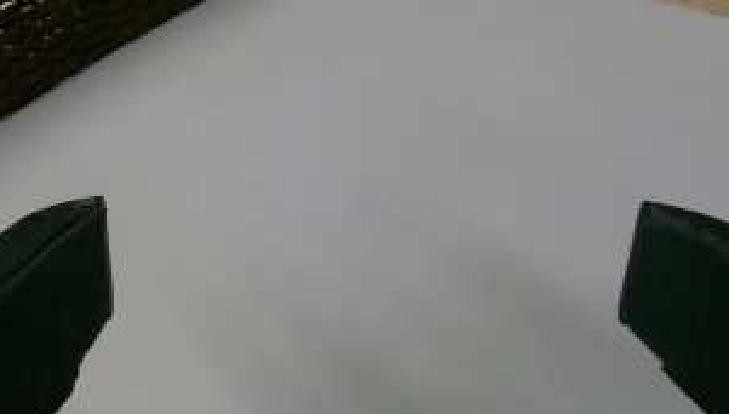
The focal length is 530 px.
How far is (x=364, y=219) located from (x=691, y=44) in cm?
20.7

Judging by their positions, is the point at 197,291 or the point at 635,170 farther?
the point at 635,170

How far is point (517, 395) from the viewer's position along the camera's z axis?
194mm

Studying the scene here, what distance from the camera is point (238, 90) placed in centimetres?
32.2

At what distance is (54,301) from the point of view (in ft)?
0.21

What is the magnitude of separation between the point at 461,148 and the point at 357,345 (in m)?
0.12

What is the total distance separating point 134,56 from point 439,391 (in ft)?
1.01

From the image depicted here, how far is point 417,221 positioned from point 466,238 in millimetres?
23

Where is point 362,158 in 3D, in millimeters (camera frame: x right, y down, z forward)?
(-2, -25, 273)

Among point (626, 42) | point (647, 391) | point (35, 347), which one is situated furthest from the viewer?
point (626, 42)

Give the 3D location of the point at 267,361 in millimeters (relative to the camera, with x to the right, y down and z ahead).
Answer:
(-38, 60, 204)

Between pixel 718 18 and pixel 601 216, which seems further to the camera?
pixel 718 18

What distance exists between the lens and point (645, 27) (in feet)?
1.03

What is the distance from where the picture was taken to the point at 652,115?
0.885 ft

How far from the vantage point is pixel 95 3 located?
0.34 m

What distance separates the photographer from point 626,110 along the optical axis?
0.898 feet

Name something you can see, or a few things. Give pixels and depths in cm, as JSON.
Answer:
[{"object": "basket", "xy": [44, 8], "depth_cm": 31.3}]

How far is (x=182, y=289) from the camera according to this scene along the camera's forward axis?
22.9cm
